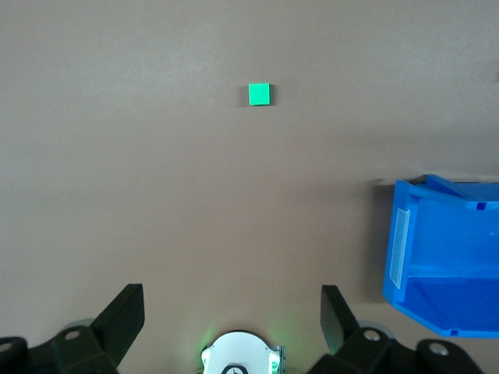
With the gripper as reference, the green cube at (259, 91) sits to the right.
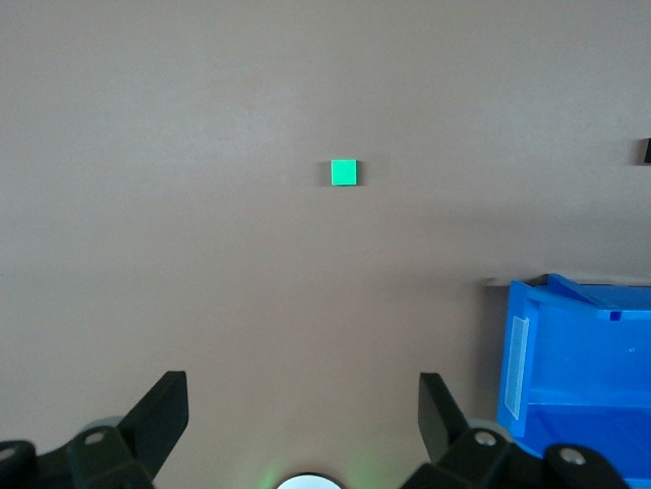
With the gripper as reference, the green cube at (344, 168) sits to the right.
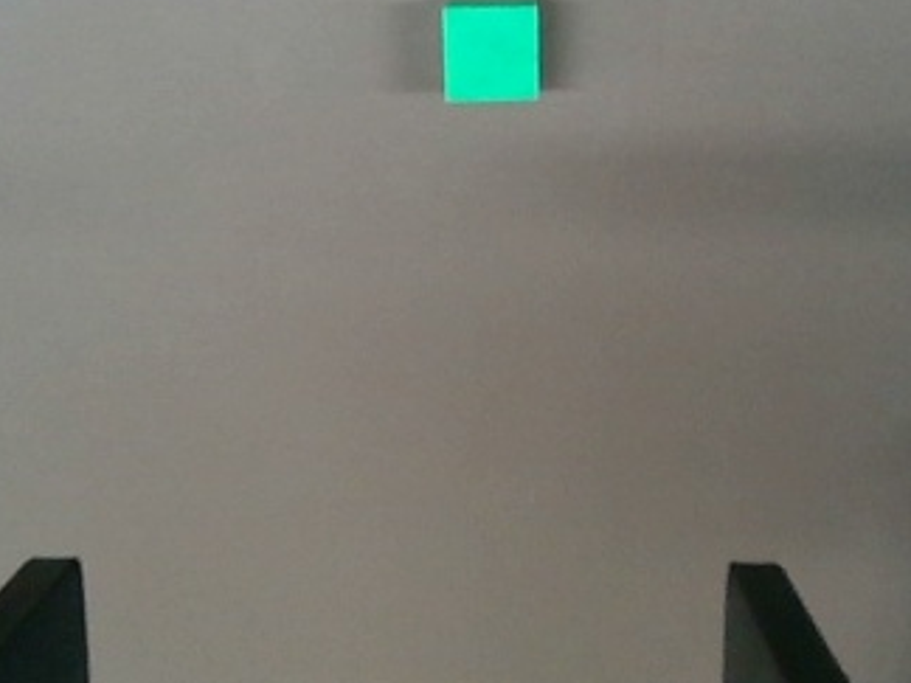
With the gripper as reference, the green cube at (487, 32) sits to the right.
